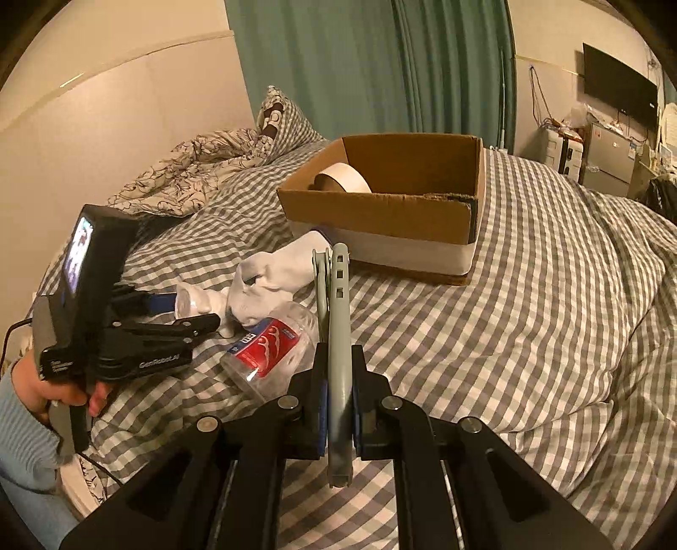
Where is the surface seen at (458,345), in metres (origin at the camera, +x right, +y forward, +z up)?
(0.107, 0.210, -0.055)

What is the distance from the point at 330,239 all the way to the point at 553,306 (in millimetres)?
264

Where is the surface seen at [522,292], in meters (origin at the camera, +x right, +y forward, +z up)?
(0.197, 0.228, -0.010)

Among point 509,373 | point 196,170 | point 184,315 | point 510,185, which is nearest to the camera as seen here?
point 509,373

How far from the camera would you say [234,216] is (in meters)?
0.41

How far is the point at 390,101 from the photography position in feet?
5.14

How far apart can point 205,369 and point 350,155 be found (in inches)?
14.60

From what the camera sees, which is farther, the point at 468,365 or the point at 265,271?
the point at 265,271

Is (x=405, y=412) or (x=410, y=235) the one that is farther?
(x=410, y=235)

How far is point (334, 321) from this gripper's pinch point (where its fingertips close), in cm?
2.4

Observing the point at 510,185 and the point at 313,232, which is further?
the point at 510,185

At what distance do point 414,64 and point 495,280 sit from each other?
2204 mm

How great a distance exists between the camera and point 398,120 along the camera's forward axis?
5.796ft

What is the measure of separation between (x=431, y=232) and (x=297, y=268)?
0.13 metres

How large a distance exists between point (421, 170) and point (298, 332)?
0.30 meters

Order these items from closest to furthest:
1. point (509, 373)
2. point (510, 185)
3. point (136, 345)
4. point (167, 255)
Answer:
1. point (136, 345)
2. point (509, 373)
3. point (167, 255)
4. point (510, 185)

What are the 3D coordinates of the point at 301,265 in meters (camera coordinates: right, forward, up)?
(-0.036, 0.257, 0.018)

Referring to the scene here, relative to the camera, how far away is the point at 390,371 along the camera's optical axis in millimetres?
215

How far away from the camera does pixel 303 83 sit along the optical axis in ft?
3.07

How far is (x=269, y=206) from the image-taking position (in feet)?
1.50

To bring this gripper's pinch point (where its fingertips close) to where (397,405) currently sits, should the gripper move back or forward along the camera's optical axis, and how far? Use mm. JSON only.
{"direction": "back", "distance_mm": 55}

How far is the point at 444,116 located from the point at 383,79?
659 mm

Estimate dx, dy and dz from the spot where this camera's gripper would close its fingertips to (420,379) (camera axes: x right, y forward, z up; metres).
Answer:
(0.068, 0.071, -0.044)

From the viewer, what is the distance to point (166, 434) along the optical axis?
0.516 feet

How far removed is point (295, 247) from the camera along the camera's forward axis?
266mm

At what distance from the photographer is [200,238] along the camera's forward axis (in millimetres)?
332

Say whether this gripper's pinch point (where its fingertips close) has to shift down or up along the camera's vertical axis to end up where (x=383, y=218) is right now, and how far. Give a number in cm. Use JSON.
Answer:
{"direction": "up", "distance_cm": 9.7}
